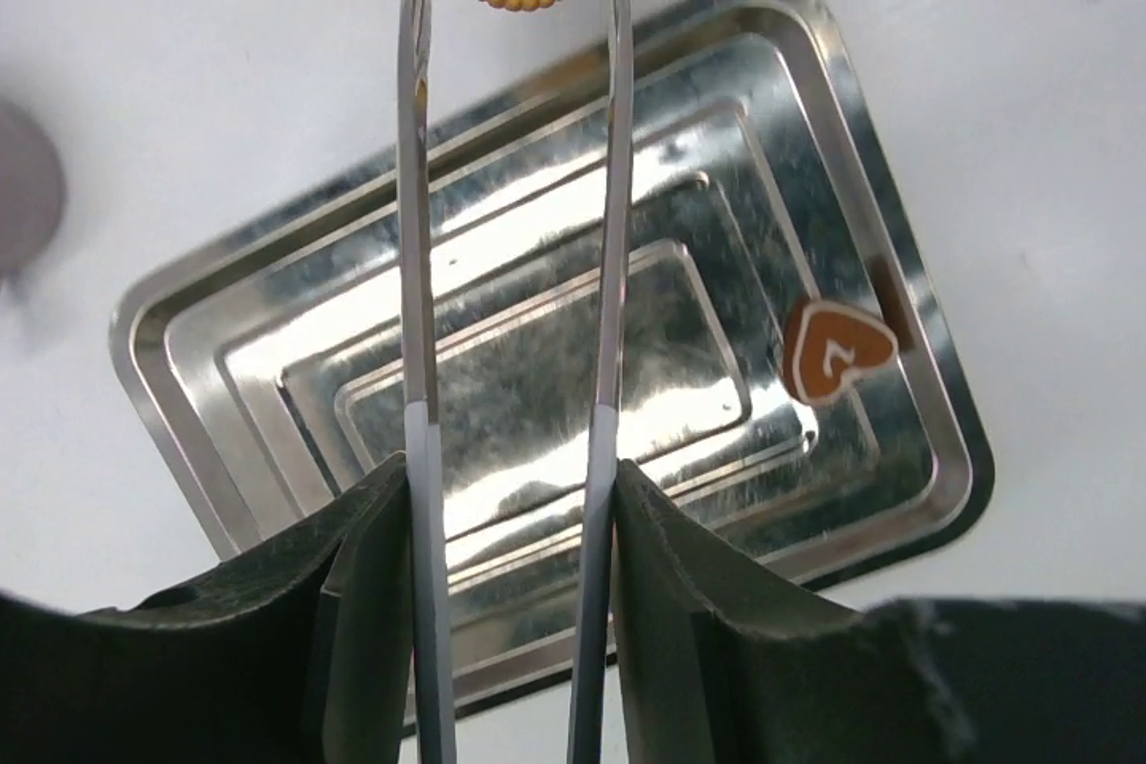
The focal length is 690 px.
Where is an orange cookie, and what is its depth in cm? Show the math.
Pixel: (838, 338)
Endpoints: (820, 404), (852, 308)
Apparent span = √((852 − 820)² + (404 − 308)²) = 101 px
True span ≈ 4.3 cm
Depth = focal length × true span ÷ apparent span = 690 × 4.3 ÷ 101 = 29.4 cm
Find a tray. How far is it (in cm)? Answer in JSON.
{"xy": [838, 486], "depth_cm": 31.4}
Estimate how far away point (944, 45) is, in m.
0.275
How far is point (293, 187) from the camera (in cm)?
30.9
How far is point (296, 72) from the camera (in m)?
0.299
